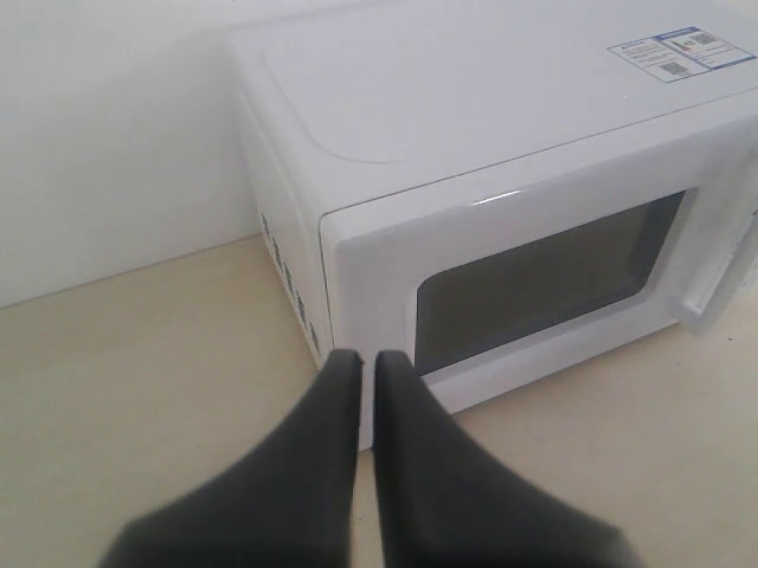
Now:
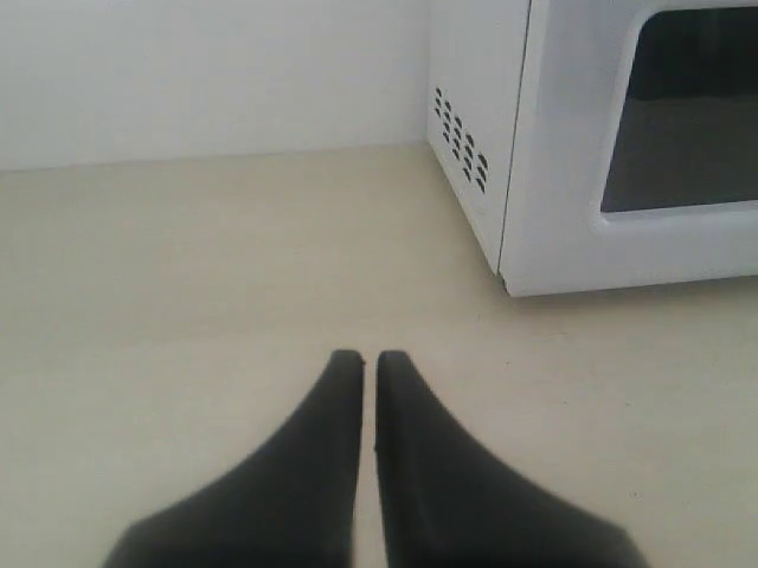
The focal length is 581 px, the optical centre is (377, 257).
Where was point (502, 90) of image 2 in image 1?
[316, 306]
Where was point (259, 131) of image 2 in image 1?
[92, 266]
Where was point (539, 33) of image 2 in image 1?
[334, 309]
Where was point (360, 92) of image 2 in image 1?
[188, 212]
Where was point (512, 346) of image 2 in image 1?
[365, 496]
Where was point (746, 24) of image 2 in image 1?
[495, 265]
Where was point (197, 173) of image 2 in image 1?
[36, 326]
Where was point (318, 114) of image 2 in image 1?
[149, 238]
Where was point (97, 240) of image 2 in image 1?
out of view
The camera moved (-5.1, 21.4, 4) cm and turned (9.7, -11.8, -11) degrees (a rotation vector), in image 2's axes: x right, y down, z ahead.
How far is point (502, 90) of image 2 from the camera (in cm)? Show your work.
Match in image 1: (316, 306)
Lens distortion: small
Without the rotation = (316, 306) rotated by (-9.7, 11.8, 11) degrees = (417, 406)
Disparity in y = 406 - 90 = 316 px
Pixels from centre = 406 - 257 = 149 px
Depth = (focal length · move down - pixels from centre · move ahead) / disparity = (581 · 21.4 - 149 · 4) / 316 = (12433.4 - 596) / 316 = 11837.4 / 316 = 37.5 cm
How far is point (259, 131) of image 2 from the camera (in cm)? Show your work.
Match in image 1: (92, 266)
Lens distortion: small
Without the rotation = (92, 266) rotated by (-9.7, 11.8, 11) degrees = (220, 320)
Disparity in y = 320 - 131 = 189 px
Pixels from centre = 320 - 257 = 63 px
Depth = (focal length · move down - pixels from centre · move ahead) / disparity = (581 · 21.4 - 63 · 4) / 189 = (12433.4 - 252) / 189 = 12181.4 / 189 = 64.5 cm
